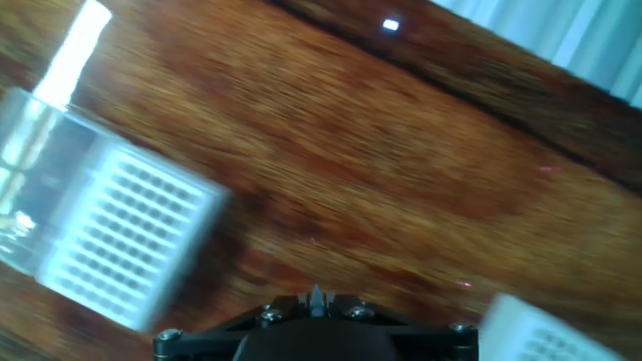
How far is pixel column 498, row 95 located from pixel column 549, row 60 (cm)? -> 5.3
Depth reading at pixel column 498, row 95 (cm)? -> 39.2
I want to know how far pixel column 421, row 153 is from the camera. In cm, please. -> 39.2
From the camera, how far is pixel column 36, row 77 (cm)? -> 38.4
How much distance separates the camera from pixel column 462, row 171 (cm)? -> 39.3
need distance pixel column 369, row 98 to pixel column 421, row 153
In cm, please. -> 6.6
